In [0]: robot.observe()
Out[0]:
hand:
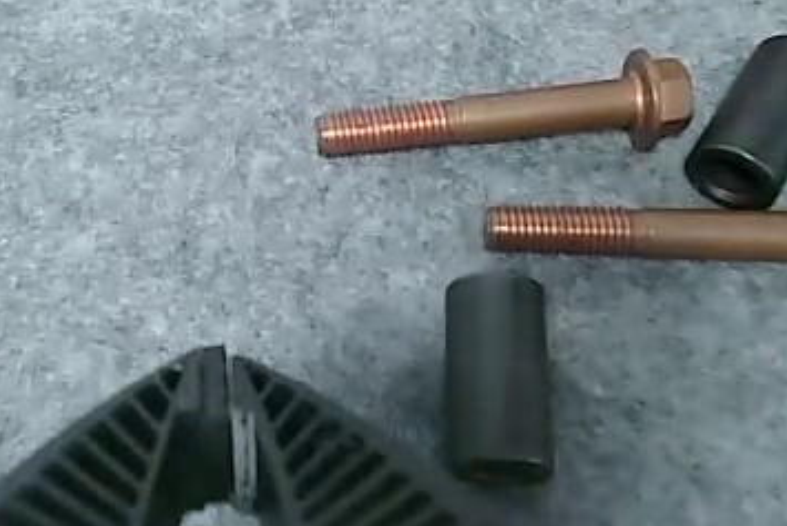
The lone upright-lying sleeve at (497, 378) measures 1.5 cm across.
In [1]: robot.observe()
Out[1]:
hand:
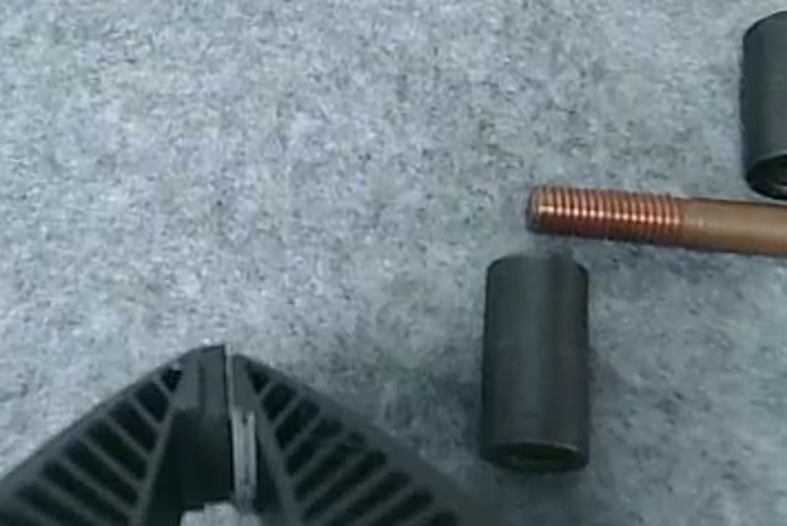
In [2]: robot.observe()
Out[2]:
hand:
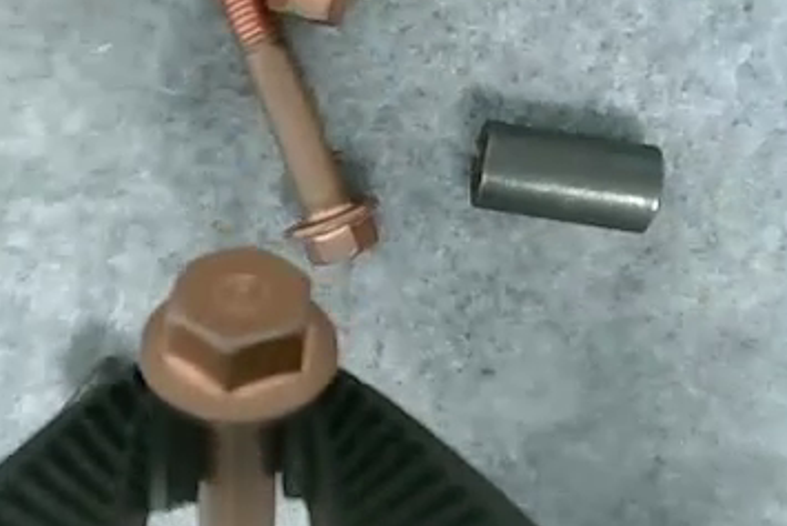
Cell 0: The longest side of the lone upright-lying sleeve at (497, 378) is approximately 2.9 cm.
